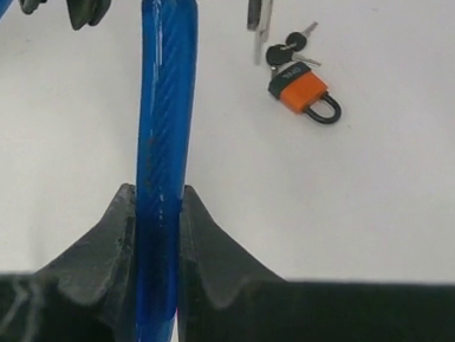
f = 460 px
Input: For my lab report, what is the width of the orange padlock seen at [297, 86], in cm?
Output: Approximately 4.3 cm.
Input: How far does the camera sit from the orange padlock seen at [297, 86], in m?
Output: Approximately 0.457 m.
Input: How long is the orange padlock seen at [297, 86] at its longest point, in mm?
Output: Approximately 71 mm.
